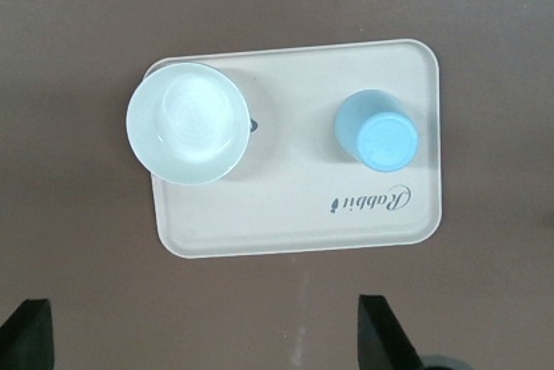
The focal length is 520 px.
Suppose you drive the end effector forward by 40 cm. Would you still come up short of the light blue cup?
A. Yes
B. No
B
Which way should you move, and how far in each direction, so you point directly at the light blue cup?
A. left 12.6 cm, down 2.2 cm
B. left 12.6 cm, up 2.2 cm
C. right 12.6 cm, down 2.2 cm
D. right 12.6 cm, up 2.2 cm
D
